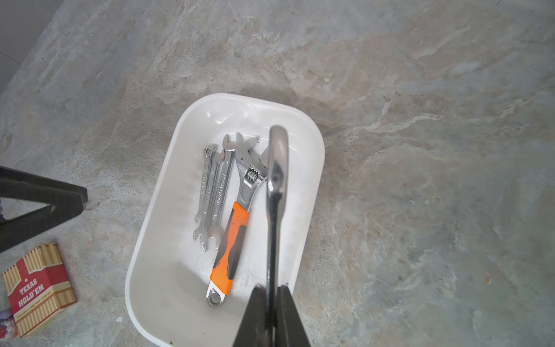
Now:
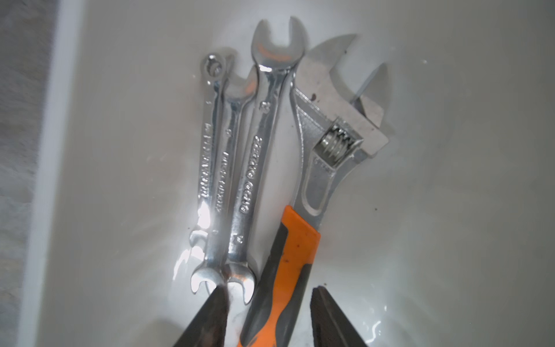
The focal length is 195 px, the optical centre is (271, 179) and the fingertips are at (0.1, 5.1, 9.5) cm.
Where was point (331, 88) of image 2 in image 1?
[248, 155]
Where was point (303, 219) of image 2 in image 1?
[241, 206]
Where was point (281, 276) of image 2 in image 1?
[231, 231]
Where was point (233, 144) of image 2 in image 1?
[214, 177]
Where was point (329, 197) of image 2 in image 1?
[251, 196]
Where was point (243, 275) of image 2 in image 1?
[216, 236]
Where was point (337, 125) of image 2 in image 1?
[253, 168]
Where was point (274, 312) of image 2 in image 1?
[227, 249]
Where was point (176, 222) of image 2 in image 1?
[189, 211]
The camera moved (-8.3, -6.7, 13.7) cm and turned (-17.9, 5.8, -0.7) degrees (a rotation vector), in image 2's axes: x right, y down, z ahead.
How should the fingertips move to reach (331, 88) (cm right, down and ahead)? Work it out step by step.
Same point in image 1: (248, 155)
Lens distortion: small
Corrected for the turn = (248, 155) rotated by (17.9, -5.8, 0.7) degrees = (225, 87)
Parallax in x = 225 - 331 = -106 px
Pixels from centre = 225 - 271 = -46 px
Depth = (focal length * move right - pixels from centre * move ahead) / parallax = (195 * (-8.3) - (-46) * 13.7) / (-106) = (-1618.5 - (-630.2)) / (-106) = -988.3 / (-106) = 9.3 cm
Right of the camera: about 2.9 cm
Down from the camera: about -4.1 cm
From the fingertips = (right, down, depth) - fingertips = (2.9, -4.1, 9.3) - (0.1, 5.1, 9.5) = (2.8, -9.2, -0.2) cm
Between the fingers? no
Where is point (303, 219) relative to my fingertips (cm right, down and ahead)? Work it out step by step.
Same point in image 1: (241, 206)
Lens distortion: small
Corrected for the turn = (241, 206) rotated by (17.9, -5.8, 0.7) degrees = (220, 144)
Parallax in x = 220 - 303 = -83 px
Pixels from centre = 220 - 271 = -51 px
Depth = (focal length * move right - pixels from centre * move ahead) / parallax = (195 * (-8.3) - (-51) * 13.7) / (-83) = (-1618.5 - (-698.7)) / (-83) = -919.8 / (-83) = 11.1 cm
Right of the camera: about 1.9 cm
Down from the camera: about 2.1 cm
From the fingertips = (right, down, depth) - fingertips = (1.9, 2.1, 11.1) - (0.1, 5.1, 9.5) = (1.8, -3.0, 1.6) cm
Between the fingers? no
